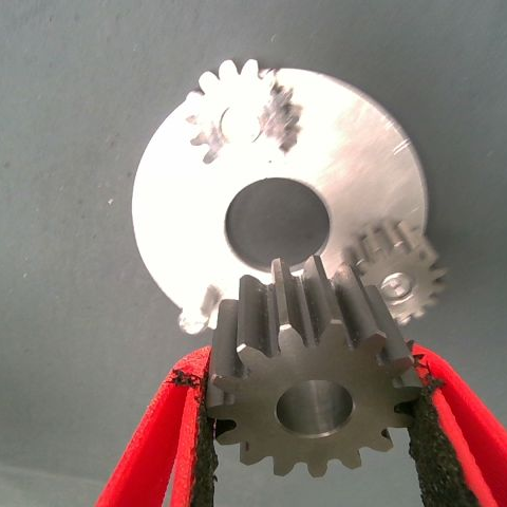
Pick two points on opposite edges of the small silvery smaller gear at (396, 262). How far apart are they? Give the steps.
Real size ≈ 4.3 cm
Edges: (367, 228), (433, 304)
Size in the image = √((433 − 367)² + (304 − 228)²) = 101 px
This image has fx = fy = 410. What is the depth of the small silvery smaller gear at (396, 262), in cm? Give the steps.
Distance = focal length × real size ÷ size in the image = 410 × 4.3 ÷ 101 = 17.5 cm
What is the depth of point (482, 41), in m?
0.161
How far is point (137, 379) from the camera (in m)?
0.245
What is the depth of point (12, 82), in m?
0.169
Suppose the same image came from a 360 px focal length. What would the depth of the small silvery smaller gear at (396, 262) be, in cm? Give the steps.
Distance = focal length × real size ÷ size in the image = 360 × 4.3 ÷ 101 = 15.3 cm
